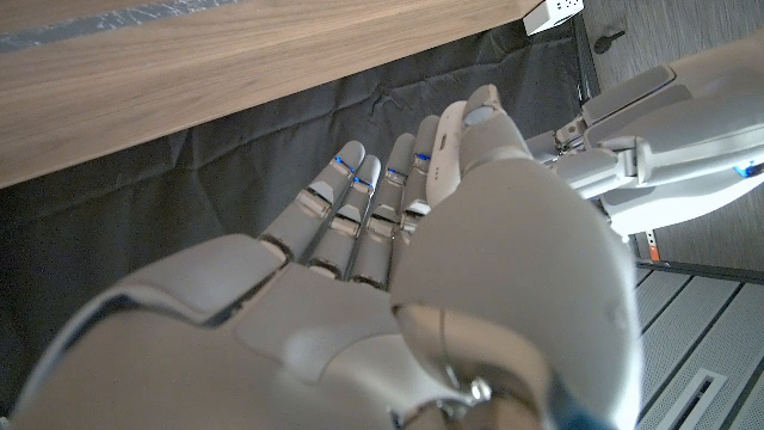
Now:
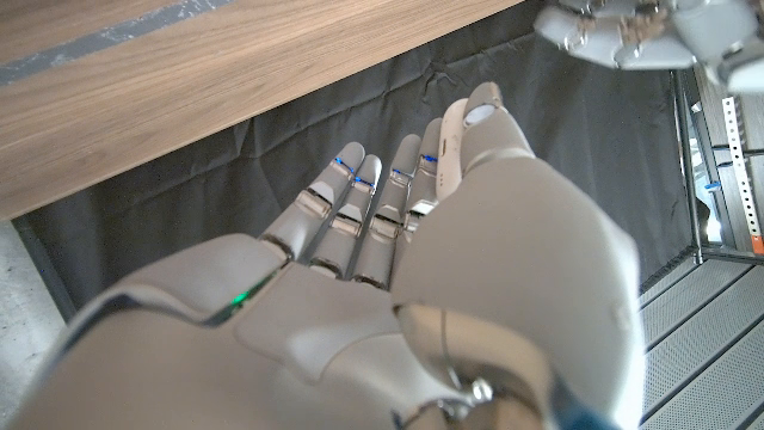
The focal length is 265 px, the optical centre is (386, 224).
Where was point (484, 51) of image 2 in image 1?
[426, 80]
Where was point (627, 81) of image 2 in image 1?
[548, 114]
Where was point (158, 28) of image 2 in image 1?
[71, 36]
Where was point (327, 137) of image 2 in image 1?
[273, 152]
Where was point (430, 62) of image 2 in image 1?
[377, 86]
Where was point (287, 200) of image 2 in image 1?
[228, 213]
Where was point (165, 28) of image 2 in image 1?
[80, 37]
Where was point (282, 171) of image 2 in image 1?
[223, 184]
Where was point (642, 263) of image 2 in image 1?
hidden
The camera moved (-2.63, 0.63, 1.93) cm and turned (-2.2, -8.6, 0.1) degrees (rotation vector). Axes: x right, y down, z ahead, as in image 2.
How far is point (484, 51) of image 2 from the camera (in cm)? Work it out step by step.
Same point in image 1: (426, 80)
Lens distortion: small, but non-square pixels can throw off triangulation
Estimated depth ≈ 59.4 cm
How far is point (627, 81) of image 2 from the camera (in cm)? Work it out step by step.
Same point in image 1: (548, 114)
Lens distortion: small, but non-square pixels can throw off triangulation
Estimated depth ≈ 72.7 cm
